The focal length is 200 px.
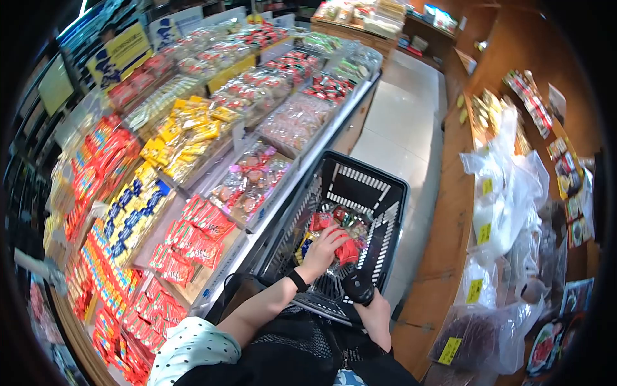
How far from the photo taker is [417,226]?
1.465 metres

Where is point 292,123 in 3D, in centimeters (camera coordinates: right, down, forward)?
(-5.9, -26.3, 71.7)

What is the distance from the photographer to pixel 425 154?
1.916 metres

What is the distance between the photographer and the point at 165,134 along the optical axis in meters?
0.455

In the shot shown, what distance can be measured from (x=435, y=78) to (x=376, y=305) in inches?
190.23

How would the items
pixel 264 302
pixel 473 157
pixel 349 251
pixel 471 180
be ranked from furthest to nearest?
1. pixel 471 180
2. pixel 473 157
3. pixel 349 251
4. pixel 264 302

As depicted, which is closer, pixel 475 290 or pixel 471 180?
pixel 475 290

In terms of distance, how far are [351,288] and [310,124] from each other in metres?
0.588

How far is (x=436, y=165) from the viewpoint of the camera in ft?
6.000

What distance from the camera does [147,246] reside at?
416 mm

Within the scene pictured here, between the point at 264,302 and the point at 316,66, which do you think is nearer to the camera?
the point at 264,302

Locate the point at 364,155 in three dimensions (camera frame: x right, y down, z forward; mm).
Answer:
(493, -327, 1673)

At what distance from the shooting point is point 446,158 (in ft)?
5.504

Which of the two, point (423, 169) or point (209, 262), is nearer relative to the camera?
point (209, 262)

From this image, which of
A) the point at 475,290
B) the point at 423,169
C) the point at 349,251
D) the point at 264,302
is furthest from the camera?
the point at 423,169

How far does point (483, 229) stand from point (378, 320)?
2.530 ft

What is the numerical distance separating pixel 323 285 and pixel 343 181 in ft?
1.278

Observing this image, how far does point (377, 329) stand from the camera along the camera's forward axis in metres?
0.306

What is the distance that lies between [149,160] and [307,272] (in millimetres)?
558

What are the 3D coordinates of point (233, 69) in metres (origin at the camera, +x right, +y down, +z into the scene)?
(-0.303, -0.508, 0.655)

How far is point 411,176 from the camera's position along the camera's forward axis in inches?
69.63

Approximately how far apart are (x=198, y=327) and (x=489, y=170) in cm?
132.4

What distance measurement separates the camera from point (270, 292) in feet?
1.225
